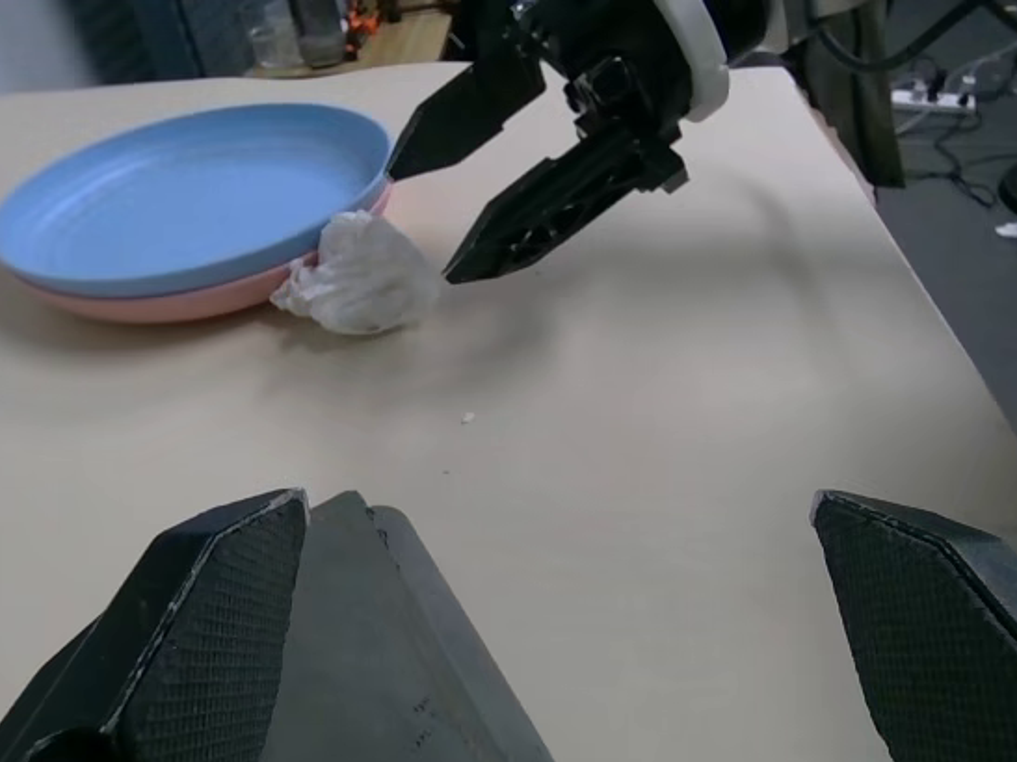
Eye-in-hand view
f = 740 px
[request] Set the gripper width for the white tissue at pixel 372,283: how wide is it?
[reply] 4.7 centimetres
